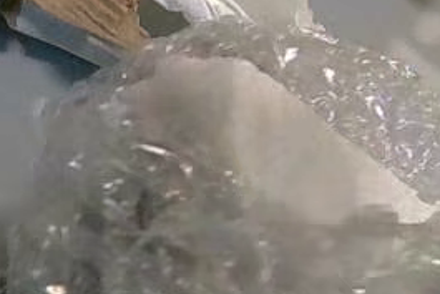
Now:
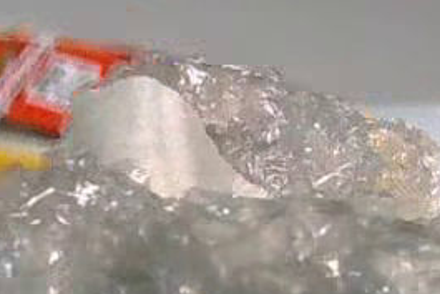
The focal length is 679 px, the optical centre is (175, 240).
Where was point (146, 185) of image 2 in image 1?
moved
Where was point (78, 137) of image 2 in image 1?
moved
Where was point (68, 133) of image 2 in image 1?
moved
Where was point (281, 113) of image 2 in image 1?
moved
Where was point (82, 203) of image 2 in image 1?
moved
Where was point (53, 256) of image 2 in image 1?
moved
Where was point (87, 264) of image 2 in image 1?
moved
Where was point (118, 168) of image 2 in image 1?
moved
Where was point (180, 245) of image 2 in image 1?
moved
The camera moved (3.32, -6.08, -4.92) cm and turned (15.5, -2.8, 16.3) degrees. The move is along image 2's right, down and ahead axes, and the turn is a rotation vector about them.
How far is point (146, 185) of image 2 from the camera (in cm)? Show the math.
In image 1: it moved, so can't triangulate
Estimated depth ≈ 7.8 cm
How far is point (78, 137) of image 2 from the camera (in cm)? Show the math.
In image 1: it moved, so can't triangulate
Estimated depth ≈ 8.7 cm
